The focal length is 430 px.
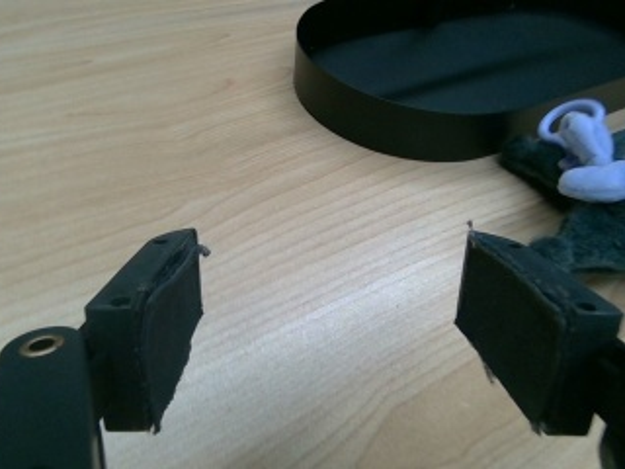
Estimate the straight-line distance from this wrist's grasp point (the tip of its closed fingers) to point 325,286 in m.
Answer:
0.061

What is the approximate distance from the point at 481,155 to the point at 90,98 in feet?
0.736

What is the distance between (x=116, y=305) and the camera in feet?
0.223

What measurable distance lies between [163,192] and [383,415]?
13.6cm

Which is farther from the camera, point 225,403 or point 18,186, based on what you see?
point 18,186

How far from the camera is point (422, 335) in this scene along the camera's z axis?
0.163 metres

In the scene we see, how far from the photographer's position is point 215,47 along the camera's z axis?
291 millimetres

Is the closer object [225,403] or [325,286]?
[225,403]

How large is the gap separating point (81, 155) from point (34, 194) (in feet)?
0.103

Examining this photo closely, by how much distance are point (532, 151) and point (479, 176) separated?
2.7 cm

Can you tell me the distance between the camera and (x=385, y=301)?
0.171m

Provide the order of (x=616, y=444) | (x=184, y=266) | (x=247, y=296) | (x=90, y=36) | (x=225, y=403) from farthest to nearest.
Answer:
(x=90, y=36)
(x=247, y=296)
(x=225, y=403)
(x=184, y=266)
(x=616, y=444)

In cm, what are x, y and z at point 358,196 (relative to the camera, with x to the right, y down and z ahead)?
(2.2, -1.9, 20.8)

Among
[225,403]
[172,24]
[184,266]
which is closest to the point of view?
[184,266]

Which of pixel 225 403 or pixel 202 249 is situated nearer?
pixel 225 403

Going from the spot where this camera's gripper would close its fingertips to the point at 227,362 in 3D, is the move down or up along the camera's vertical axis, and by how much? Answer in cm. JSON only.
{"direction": "down", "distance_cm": 3.8}

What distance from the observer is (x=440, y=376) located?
0.153 meters

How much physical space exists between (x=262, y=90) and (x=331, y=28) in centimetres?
7.9

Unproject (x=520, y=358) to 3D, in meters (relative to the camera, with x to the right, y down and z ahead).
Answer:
(0.038, 0.023, 0.079)

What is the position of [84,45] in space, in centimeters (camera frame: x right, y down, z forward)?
(-15.4, -12.8, 27.8)

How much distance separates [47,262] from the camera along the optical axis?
0.166 metres

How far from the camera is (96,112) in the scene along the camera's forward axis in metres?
0.232

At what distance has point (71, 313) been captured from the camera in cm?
15.3

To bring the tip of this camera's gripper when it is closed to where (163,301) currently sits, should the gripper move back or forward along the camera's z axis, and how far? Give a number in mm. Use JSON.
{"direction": "back", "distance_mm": 39}

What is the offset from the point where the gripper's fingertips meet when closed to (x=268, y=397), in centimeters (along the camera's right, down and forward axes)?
(-1.9, 4.7, 2.8)

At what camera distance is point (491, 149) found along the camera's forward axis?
0.774ft

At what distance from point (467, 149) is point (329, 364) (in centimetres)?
14.3
